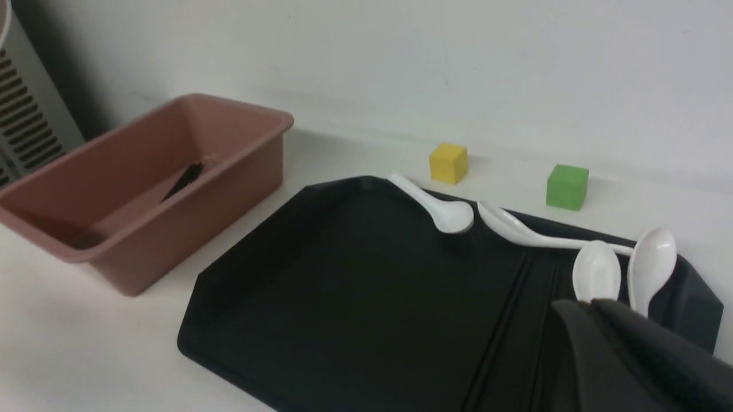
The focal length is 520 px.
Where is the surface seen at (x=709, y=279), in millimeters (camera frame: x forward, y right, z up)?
(467, 297, -57)

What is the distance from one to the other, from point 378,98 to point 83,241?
1.395ft

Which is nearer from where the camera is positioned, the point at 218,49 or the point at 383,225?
the point at 383,225

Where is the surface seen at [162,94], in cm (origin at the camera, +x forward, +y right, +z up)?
(101.0, -41.6, 23.4)

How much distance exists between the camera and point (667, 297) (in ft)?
1.46

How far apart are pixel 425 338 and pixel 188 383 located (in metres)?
0.21

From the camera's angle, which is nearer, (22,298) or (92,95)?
(22,298)

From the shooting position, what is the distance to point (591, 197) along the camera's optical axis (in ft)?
1.92

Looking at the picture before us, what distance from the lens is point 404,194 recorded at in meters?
0.63

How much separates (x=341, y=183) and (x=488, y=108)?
0.685 ft

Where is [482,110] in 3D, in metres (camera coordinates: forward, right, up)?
(0.664, 0.134, 0.135)

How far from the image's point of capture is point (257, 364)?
1.490 feet

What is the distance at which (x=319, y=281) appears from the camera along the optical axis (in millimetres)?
528

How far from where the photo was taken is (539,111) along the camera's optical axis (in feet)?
2.05

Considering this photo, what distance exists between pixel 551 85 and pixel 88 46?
0.91m

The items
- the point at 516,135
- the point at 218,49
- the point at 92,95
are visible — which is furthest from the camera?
the point at 92,95

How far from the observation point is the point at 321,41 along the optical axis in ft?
2.39

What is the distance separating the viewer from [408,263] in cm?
53.4

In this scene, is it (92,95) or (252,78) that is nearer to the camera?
(252,78)

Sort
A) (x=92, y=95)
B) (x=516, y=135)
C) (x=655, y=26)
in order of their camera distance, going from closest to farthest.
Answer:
1. (x=655, y=26)
2. (x=516, y=135)
3. (x=92, y=95)

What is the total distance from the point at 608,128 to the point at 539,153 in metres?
0.09

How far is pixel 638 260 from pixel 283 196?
415 mm

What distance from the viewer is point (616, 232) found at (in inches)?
20.99
